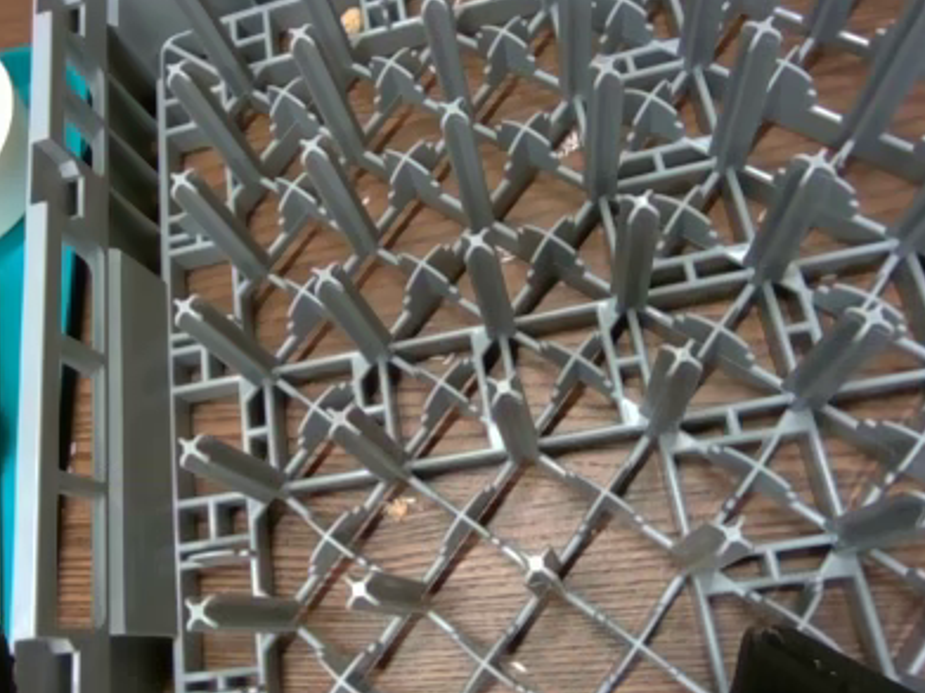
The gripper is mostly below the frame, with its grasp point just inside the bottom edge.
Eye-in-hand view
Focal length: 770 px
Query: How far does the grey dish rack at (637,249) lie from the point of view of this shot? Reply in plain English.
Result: Somewhere near 26 centimetres.
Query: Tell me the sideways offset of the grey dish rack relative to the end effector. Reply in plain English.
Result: About 9 centimetres to the right, I think.
